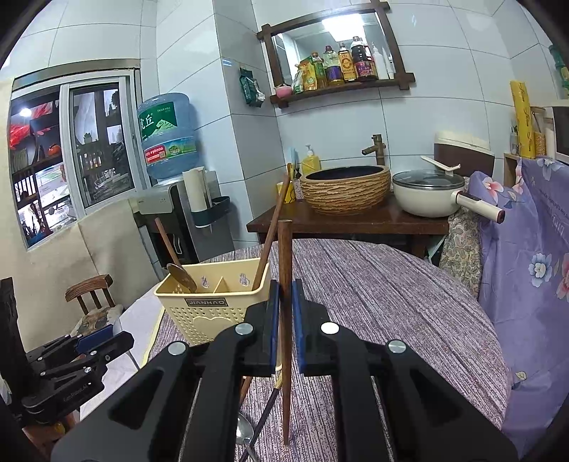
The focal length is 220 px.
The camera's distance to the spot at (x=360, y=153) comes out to 102.1 cm.
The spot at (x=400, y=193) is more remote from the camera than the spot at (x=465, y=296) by 36.7 cm.
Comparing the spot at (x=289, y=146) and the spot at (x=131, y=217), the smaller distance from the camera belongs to the spot at (x=131, y=217).
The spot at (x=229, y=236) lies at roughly 107.2 cm from the camera.
